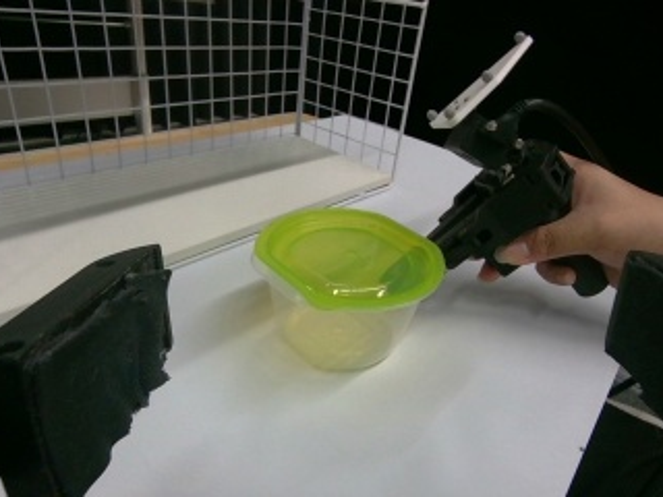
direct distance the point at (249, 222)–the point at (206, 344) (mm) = 131
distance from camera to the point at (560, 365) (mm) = 287
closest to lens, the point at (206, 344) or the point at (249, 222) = point at (206, 344)
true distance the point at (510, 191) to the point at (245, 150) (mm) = 327
